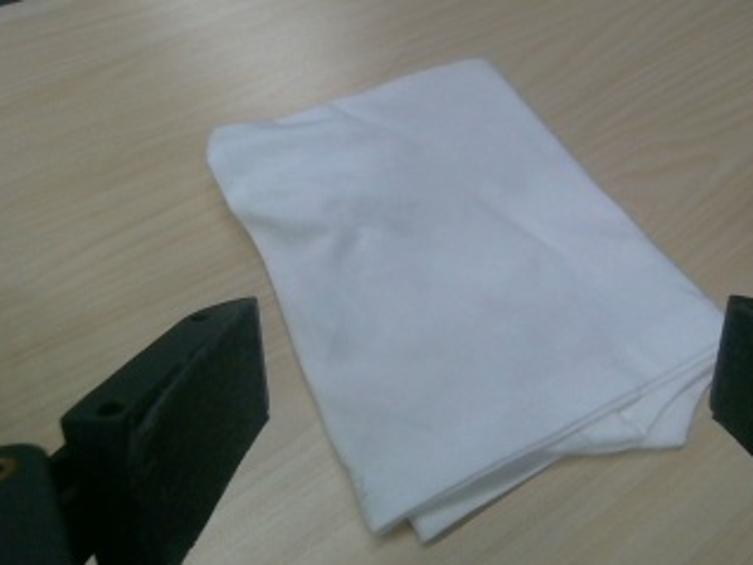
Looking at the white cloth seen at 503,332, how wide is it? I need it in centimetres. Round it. about 17 centimetres
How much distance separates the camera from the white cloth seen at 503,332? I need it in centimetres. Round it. about 22 centimetres
